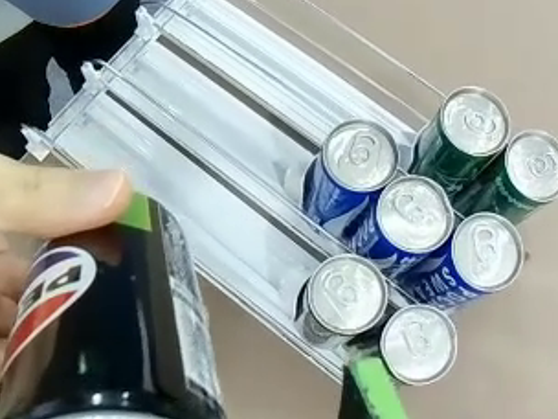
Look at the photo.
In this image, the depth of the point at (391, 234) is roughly 42.1 centimetres.
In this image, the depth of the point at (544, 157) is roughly 44.3 centimetres.
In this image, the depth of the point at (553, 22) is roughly 64.0 centimetres.
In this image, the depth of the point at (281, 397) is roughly 52.4 centimetres.
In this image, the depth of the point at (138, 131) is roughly 56.9 centimetres.
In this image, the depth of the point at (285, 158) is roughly 57.2 centimetres.
